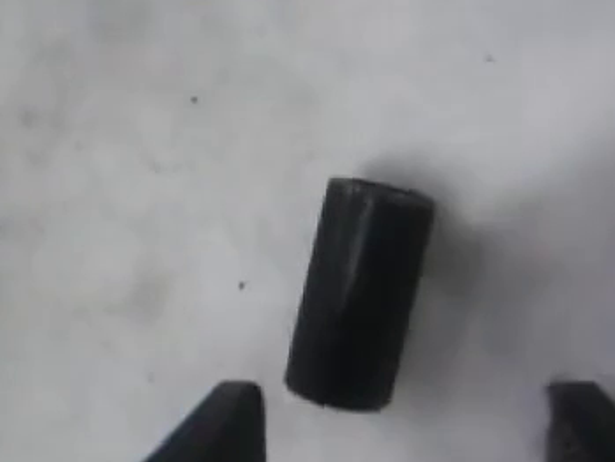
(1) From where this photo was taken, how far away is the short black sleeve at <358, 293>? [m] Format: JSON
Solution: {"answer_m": 0.130}
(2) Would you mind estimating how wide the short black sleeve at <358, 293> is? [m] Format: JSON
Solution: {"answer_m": 0.016}
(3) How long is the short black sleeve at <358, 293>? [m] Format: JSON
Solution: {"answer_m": 0.034}
